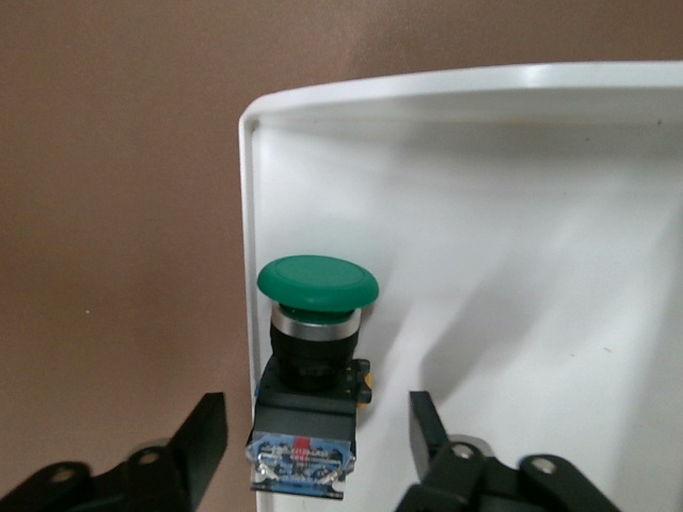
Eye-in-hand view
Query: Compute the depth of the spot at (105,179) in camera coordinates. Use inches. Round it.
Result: 9 in.
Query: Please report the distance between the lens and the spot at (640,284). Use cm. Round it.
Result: 15 cm.
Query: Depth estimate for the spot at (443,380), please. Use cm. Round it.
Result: 17 cm.
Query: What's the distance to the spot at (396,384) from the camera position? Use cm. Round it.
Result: 18 cm.
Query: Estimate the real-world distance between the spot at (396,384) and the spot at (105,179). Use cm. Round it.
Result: 19 cm.
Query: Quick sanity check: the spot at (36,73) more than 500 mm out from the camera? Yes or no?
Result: No.
